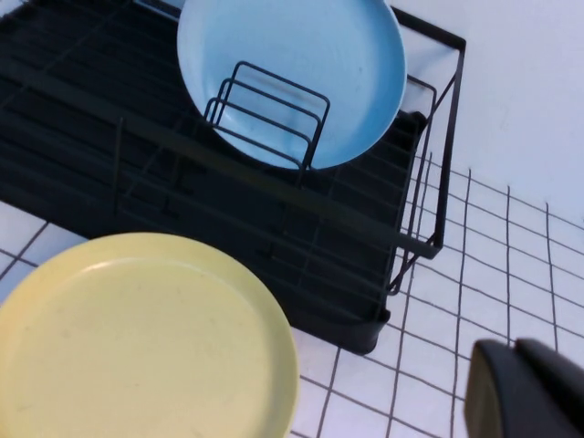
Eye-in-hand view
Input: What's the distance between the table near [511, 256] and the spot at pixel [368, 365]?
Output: 9.3 in
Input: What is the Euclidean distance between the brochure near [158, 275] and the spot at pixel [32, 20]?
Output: no brochure visible
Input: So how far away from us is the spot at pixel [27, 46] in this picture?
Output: 20.9 in
